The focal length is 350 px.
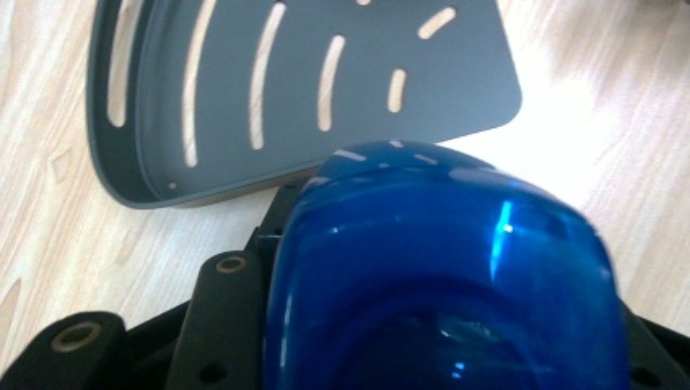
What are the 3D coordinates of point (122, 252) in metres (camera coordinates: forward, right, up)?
(0.208, -0.132, -0.034)

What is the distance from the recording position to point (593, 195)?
0.642 feet

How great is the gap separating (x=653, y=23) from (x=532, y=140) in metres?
0.09

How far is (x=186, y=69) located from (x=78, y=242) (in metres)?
0.12

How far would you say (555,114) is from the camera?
0.20 meters

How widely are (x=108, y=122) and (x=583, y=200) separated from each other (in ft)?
0.85

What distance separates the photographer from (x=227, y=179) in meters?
0.20

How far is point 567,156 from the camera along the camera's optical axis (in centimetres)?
19.7

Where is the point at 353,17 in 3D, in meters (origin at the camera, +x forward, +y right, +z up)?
(0.203, 0.005, 0.103)

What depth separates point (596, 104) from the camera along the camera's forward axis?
19.6 cm

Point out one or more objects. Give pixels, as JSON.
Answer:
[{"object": "blue cap", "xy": [440, 268]}]

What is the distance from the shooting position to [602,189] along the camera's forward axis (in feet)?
0.64

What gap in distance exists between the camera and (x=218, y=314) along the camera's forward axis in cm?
6.4

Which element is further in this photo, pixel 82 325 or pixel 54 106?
pixel 54 106

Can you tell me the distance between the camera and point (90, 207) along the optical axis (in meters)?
0.21

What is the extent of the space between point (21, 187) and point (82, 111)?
2.33 inches

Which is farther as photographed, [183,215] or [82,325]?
[183,215]
